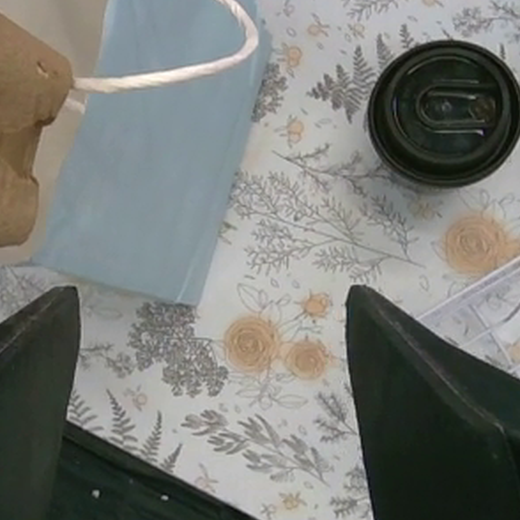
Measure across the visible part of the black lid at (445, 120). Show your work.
Physical size: about 8.5 cm
Opposite edges: (445, 41), (445, 186)
Apparent size = 186 - 41 = 145 px
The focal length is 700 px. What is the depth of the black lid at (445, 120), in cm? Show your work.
Depth = focal length * physical size / apparent size = 700 * 8.5 / 145 = 41.0 cm
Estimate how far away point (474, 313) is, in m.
0.477
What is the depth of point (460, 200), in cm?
49.3
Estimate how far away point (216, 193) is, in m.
0.488
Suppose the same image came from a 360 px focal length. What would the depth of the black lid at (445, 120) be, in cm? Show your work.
Depth = focal length * physical size / apparent size = 360 * 8.5 / 145 = 21.1 cm
